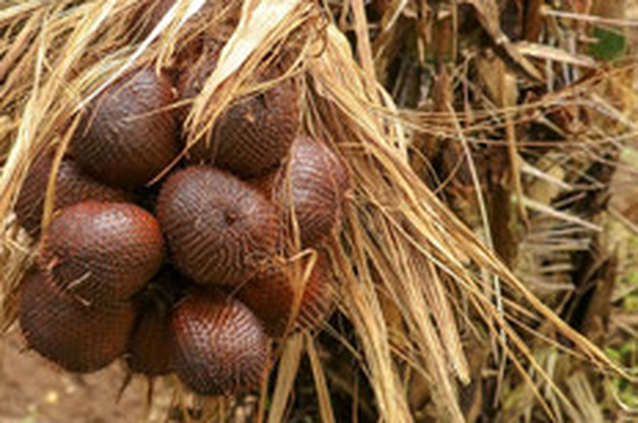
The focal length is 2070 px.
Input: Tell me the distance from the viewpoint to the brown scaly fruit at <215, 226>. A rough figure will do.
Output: 36 in.
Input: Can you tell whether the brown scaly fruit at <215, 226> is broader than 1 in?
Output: Yes.
